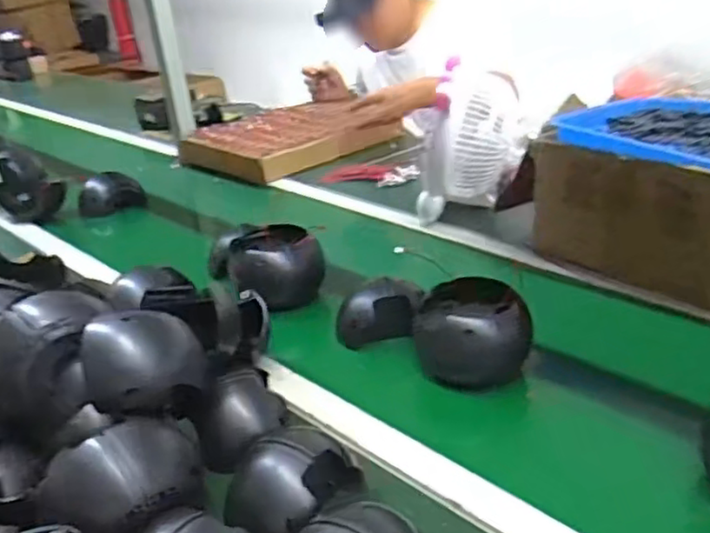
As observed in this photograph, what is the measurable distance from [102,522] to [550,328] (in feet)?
1.971

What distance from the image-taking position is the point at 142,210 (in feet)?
4.457

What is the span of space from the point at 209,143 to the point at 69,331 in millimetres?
960

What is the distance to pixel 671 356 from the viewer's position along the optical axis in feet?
2.553

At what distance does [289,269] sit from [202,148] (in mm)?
684

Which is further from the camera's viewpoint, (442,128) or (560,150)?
(442,128)

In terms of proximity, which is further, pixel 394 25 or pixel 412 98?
pixel 394 25

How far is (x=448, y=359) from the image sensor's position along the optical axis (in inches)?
28.31

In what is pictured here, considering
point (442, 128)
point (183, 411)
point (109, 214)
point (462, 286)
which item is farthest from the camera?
point (109, 214)

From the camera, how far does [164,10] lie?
1475mm

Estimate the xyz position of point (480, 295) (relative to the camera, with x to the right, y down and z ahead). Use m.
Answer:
(0.137, 0.032, 0.727)

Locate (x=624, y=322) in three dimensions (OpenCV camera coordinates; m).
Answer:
(0.337, 0.070, 0.822)

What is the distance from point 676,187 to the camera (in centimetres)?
81.6

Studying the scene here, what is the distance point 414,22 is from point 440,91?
0.779m

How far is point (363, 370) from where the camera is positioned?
0.771 m

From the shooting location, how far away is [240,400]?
0.657 metres

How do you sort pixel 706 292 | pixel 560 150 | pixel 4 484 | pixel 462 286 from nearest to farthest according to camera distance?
pixel 4 484, pixel 462 286, pixel 706 292, pixel 560 150

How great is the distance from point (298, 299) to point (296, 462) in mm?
377

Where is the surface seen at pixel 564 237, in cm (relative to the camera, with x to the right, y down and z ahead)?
(30.2, -4.0, 95.7)

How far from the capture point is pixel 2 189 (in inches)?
50.17

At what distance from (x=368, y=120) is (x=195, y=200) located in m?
0.428

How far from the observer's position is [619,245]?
90.3 centimetres

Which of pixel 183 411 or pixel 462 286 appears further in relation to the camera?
pixel 462 286
